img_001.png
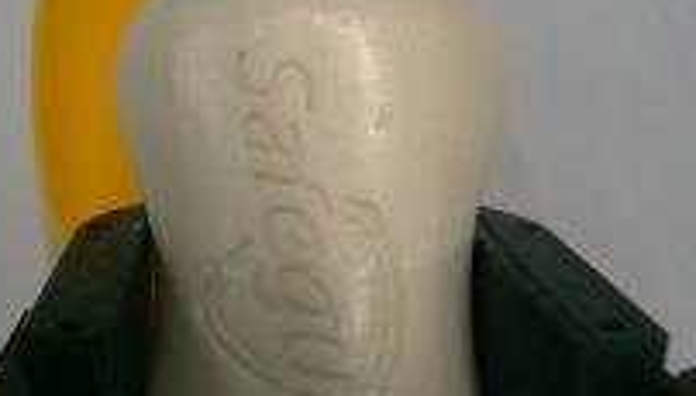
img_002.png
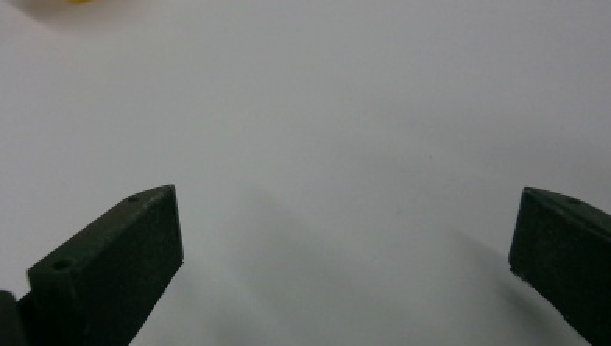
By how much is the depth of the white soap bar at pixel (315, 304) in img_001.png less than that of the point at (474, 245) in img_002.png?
4.0 cm

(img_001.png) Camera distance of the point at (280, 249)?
7.2 cm

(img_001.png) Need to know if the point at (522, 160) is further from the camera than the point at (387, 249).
yes

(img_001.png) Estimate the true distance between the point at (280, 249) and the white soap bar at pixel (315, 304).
0.6 cm

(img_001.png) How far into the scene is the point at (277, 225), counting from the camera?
7.2 cm

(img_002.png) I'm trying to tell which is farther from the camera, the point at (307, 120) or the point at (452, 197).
the point at (307, 120)

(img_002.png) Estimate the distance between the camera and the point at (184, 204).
13.8 cm

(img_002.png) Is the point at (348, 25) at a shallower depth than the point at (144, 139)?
no

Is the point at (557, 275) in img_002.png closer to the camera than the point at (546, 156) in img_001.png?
yes

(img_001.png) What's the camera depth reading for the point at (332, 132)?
7.3 cm

